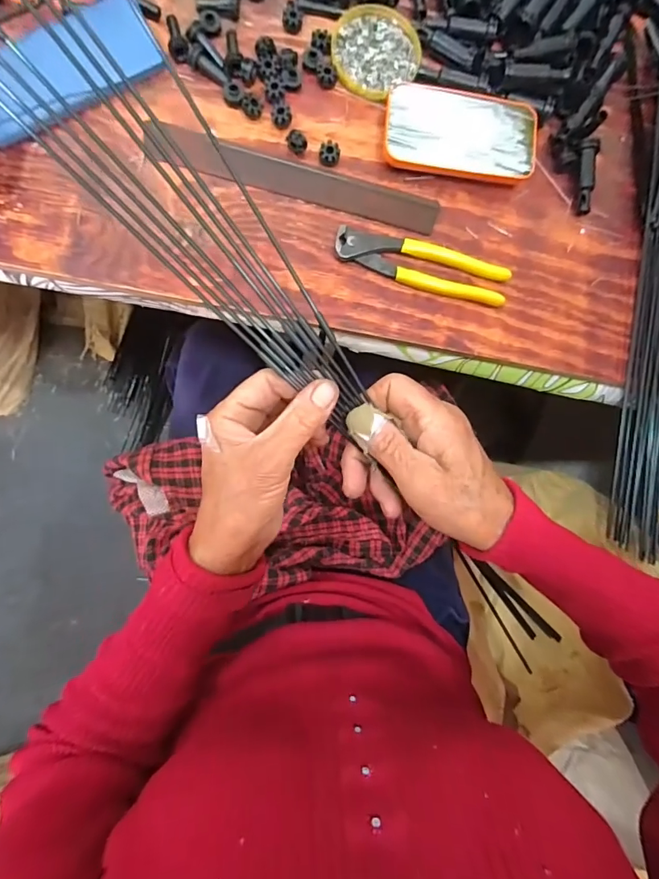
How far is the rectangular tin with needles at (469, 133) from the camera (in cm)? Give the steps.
Edges: (385, 123), (536, 145)
Physical span across the view ≈ 14.6 cm
Span in the image = √((536 − 385)² + (145 − 123)²) = 153 px
Focal length ≈ 450 px
Depth = focal length × physical span / span in the image = 450 × 14.6 / 153 = 42.9 cm
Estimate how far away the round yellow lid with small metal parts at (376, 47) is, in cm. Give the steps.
Edges: (377, 4), (377, 102)
Physical span across the view ≈ 9.2 cm
Span in the image = 102 − 4 = 98 px
Depth = focal length × physical span / span in the image = 450 × 9.2 / 98 = 42.2 cm
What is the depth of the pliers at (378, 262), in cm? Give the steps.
Edges: (336, 235), (508, 280)
Physical span across the view ≈ 16.5 cm
Span in the image = √((508 − 336)² + (280 − 235)²) = 178 px
Depth = focal length × physical span / span in the image = 450 × 16.5 / 178 = 41.7 cm
